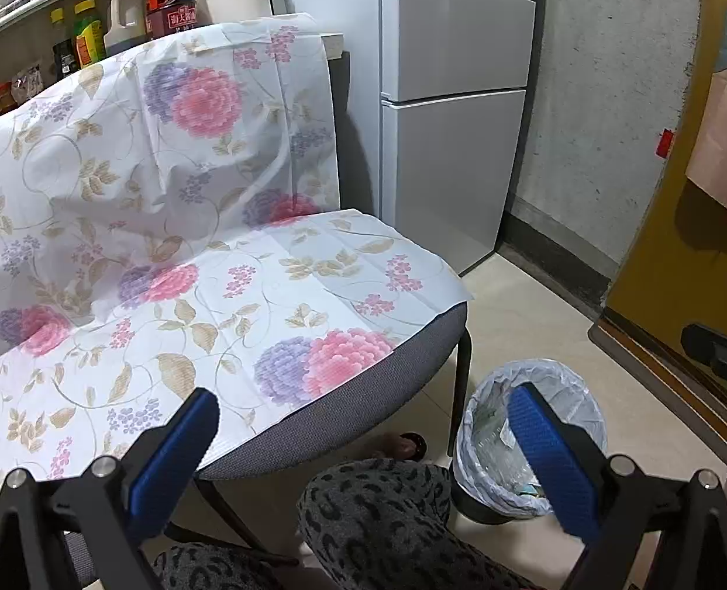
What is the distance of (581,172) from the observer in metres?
0.887

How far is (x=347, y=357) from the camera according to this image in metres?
0.387

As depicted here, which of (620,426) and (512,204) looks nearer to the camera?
(620,426)

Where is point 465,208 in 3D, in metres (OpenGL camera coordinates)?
(0.277, 0.234, -0.935)

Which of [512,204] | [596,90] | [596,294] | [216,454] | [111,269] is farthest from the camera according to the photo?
[512,204]

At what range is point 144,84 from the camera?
37.8 centimetres

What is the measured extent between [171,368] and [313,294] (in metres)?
0.202

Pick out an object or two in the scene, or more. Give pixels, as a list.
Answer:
- yellow door (674, 261)

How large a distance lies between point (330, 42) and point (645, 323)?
109.4 centimetres

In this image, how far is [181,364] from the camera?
1.234 ft

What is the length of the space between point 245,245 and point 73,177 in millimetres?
303

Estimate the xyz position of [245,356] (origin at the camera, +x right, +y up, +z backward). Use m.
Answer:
(-0.134, -0.070, -0.389)

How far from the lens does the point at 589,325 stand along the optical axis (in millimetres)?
996

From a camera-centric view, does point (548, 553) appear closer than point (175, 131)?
No

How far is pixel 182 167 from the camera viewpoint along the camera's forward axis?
1.505 feet

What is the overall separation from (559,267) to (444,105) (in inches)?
29.06

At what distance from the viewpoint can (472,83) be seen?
2.193 feet

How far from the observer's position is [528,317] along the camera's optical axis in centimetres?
103.0
